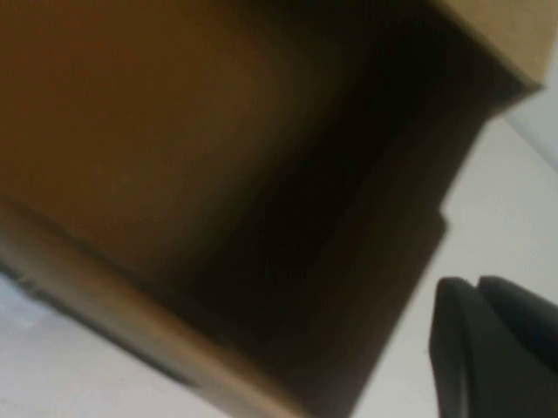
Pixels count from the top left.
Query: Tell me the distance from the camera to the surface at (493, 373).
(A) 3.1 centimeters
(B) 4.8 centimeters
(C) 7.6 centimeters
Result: (C)
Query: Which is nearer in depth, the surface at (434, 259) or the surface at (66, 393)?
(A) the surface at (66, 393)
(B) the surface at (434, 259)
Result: (A)
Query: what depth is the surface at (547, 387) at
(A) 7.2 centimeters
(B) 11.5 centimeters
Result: (A)
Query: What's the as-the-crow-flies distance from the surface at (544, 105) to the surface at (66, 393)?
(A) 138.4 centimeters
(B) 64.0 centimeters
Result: (B)
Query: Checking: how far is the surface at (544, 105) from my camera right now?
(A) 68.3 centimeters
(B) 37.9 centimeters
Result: (A)
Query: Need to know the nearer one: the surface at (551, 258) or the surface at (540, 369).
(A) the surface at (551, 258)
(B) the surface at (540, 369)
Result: (B)
